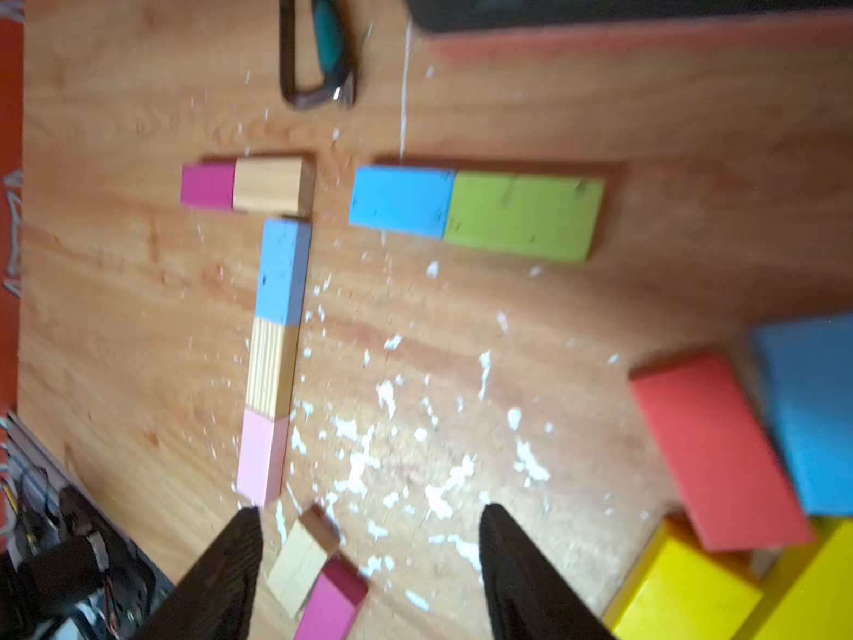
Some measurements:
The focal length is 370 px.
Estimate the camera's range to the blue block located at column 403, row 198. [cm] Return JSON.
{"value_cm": 18.9}
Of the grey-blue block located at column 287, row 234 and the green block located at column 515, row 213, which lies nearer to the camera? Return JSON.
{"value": "green block"}
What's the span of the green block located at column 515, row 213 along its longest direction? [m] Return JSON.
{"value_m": 0.061}
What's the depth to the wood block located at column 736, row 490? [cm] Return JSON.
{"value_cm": 12.6}
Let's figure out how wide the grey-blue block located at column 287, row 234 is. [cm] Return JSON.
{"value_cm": 3.1}
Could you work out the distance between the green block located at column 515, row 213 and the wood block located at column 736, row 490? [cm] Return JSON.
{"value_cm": 12.2}
